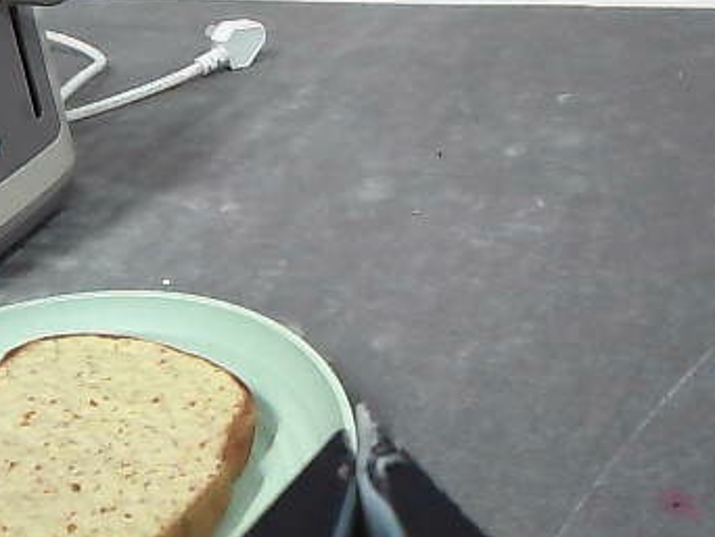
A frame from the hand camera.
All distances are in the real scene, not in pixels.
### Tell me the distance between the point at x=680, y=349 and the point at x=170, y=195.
Approx. 0.274 metres

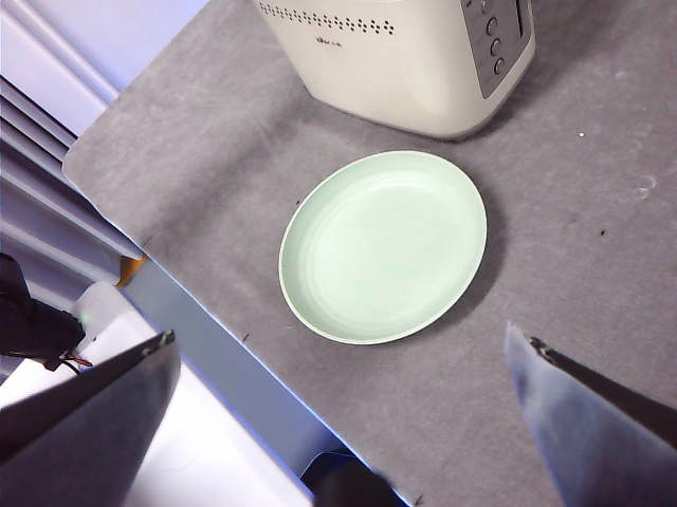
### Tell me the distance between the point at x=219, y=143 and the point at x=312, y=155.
Approx. 0.158 metres

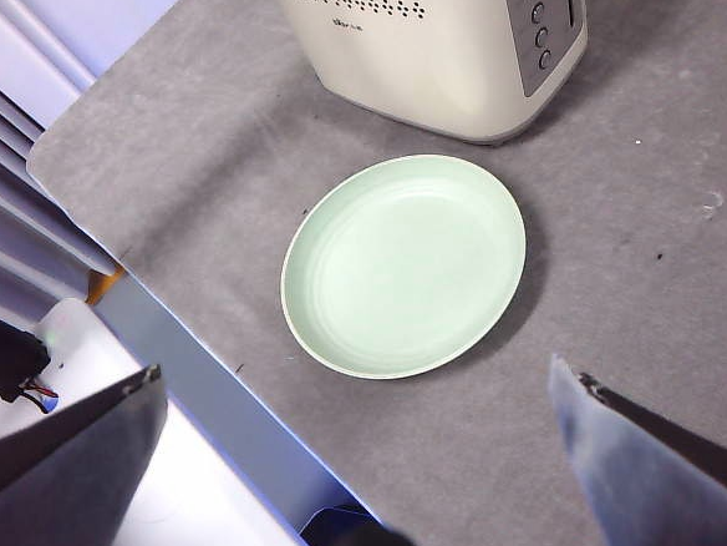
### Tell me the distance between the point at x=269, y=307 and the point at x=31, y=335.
Approx. 0.250 metres

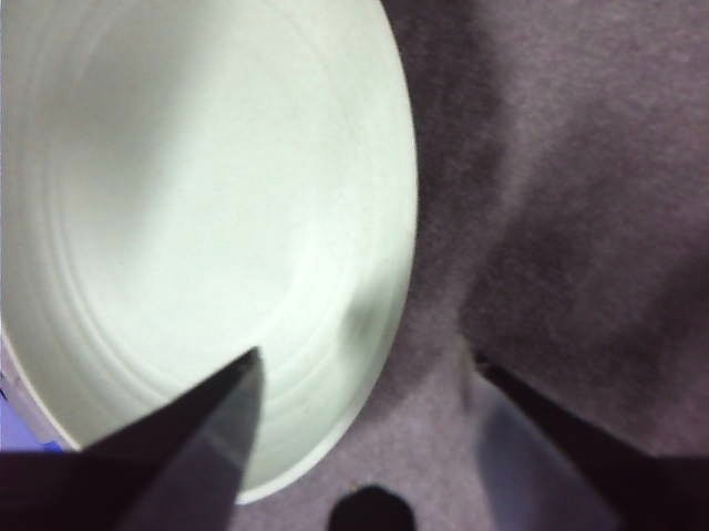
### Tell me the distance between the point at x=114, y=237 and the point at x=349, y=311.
Approx. 0.119 metres

